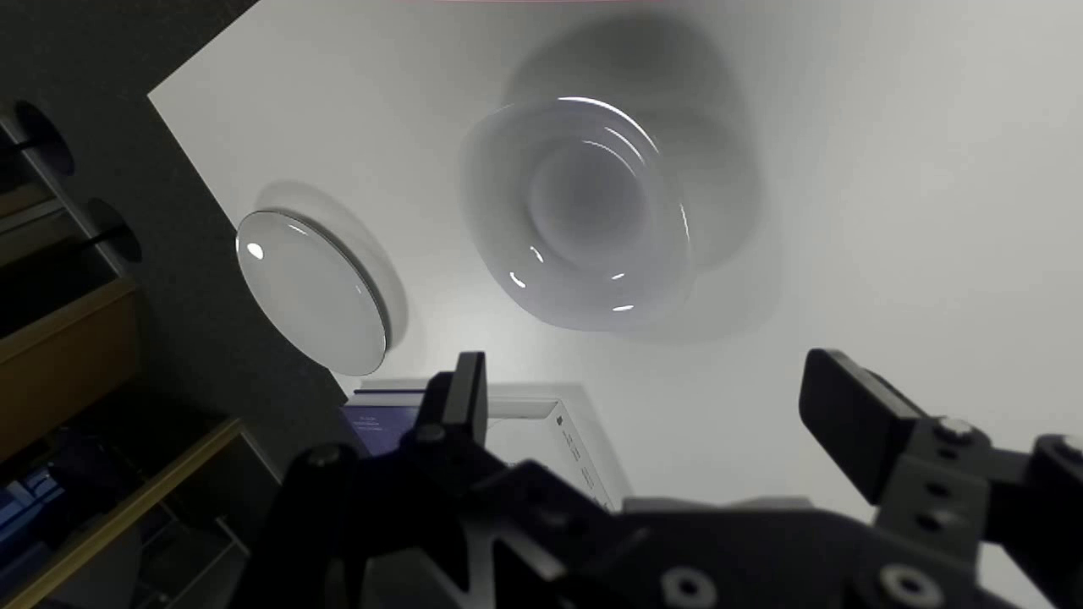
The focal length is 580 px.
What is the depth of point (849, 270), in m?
0.43
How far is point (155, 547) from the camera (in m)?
4.98
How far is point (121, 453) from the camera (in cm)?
506.0
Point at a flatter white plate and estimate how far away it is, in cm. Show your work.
Location: (314, 294)
Edges: (241, 222), (381, 362)
Span in pixels = √((381 - 241)² + (362 - 222)²) = 198 px
Physical span ≈ 25.5 cm
Distance = focal length × physical span / span in pixels = 580 × 25.5 / 198 = 74.7 cm
